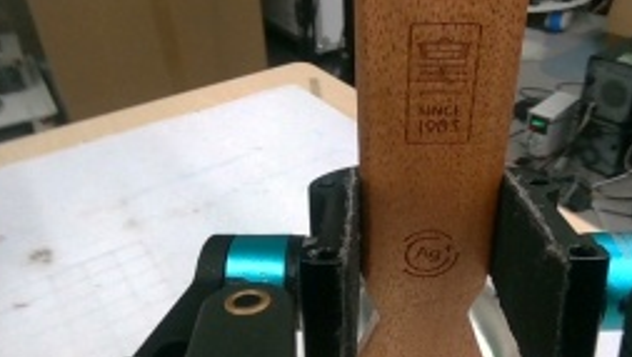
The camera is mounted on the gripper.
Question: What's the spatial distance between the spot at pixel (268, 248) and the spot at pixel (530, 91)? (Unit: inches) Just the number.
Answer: 90.5

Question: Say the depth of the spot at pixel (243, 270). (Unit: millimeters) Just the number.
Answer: 82

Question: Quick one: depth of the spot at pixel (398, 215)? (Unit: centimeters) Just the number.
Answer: 9.2

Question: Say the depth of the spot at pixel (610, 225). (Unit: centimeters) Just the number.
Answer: 141.7

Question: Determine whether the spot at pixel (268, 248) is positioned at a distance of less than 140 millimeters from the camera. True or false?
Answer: true

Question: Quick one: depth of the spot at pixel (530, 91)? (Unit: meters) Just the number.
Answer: 2.168

